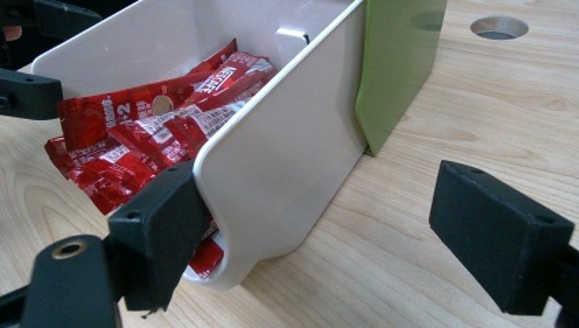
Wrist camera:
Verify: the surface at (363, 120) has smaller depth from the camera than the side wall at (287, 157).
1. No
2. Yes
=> 1. No
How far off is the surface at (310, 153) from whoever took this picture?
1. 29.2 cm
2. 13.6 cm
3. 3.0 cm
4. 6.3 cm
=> 2. 13.6 cm
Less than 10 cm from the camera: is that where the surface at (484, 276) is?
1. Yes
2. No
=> 1. Yes
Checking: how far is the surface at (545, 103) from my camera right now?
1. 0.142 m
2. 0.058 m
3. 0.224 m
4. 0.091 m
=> 3. 0.224 m
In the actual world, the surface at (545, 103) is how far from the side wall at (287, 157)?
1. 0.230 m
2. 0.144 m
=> 1. 0.230 m
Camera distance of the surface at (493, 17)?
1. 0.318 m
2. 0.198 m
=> 1. 0.318 m
